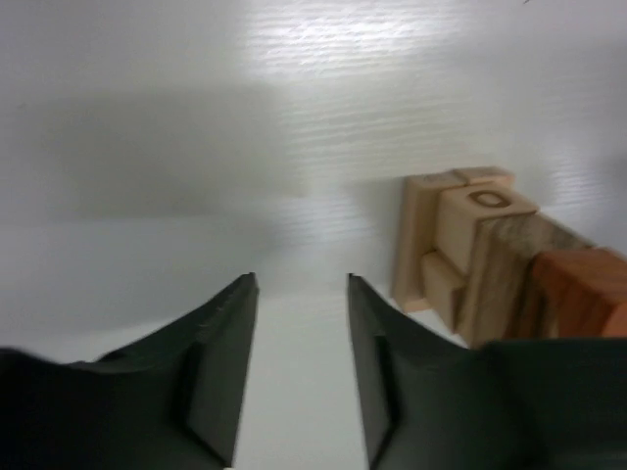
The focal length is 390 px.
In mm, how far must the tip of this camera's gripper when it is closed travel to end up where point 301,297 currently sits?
57

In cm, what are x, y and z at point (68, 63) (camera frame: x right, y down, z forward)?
(-8.7, -6.0, 13.2)

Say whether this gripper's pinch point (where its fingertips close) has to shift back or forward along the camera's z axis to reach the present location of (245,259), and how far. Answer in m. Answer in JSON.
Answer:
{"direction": "forward", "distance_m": 0.036}

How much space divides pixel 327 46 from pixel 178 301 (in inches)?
5.27

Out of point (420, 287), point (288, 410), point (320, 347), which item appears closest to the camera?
point (420, 287)

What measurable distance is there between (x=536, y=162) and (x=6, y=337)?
272mm

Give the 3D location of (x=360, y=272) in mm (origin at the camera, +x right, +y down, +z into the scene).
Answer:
(23, 20, 205)

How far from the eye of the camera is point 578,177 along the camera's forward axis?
0.689 ft

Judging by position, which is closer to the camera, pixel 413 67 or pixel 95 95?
pixel 95 95

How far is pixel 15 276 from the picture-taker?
163 millimetres

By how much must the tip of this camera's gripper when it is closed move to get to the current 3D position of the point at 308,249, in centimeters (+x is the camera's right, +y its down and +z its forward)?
(0.2, -1.2, 4.2)

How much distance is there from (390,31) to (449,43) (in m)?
0.027

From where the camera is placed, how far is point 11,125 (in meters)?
0.137

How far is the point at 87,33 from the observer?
0.130m

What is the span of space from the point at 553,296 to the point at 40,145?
18.6 cm

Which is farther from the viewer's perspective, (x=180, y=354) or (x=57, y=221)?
(x=57, y=221)

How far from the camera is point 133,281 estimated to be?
17.7 centimetres

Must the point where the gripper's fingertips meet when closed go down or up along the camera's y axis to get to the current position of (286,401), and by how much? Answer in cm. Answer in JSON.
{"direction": "down", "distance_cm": 8.6}

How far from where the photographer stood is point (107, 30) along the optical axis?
13.1 centimetres

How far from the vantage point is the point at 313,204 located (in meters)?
0.180

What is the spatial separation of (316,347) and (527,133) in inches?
6.28

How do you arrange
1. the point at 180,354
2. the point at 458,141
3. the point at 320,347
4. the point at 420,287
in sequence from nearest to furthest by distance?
the point at 180,354 < the point at 458,141 < the point at 420,287 < the point at 320,347

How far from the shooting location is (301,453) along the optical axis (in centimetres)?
26.9

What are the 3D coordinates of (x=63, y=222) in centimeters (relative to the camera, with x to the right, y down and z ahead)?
(-10.5, -0.5, 15.7)

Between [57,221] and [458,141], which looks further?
[458,141]

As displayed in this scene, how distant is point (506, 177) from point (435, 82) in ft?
0.189

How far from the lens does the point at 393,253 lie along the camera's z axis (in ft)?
0.670
